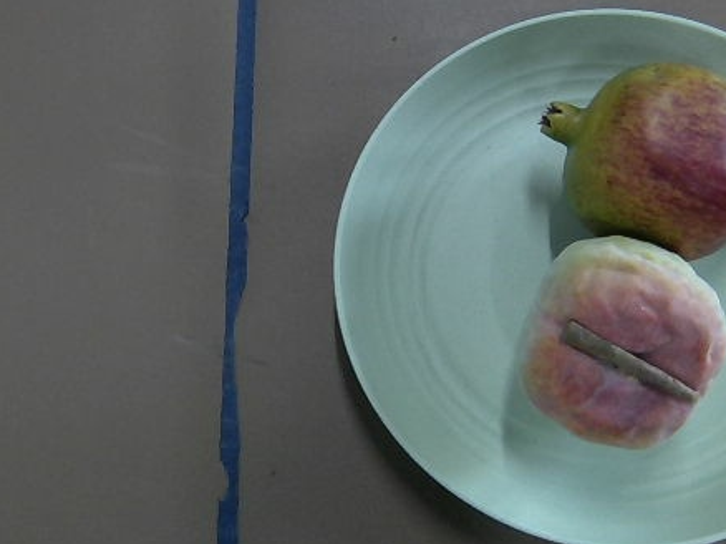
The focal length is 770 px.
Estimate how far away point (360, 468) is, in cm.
34.7
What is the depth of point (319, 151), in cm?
38.0
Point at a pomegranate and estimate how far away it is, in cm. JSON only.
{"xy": [667, 158], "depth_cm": 27.8}
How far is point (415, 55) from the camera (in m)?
0.382
